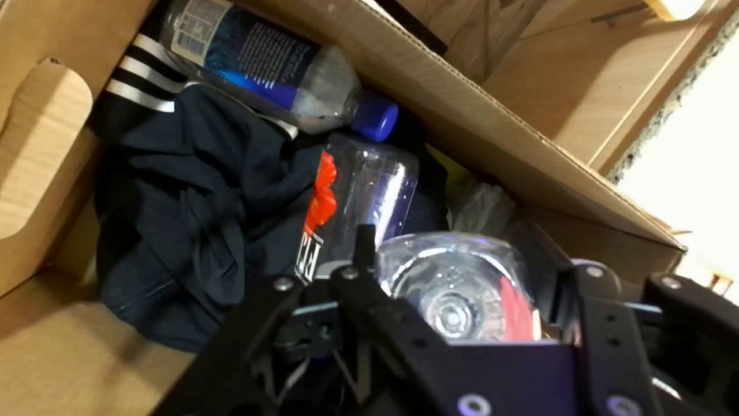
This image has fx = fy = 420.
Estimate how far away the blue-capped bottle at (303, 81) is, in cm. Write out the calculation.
True size ≈ 18.0 cm
Edge pixels: (162, 22), (394, 119)
Size in pixels = √((394 - 162)² + (119 - 22)²) = 251 px
Depth = focal length × true size / size in pixels = 420 × 18.0 / 251 = 30.1 cm
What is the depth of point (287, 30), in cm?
28.9
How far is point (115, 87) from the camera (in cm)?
30.6
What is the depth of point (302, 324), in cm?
11.3
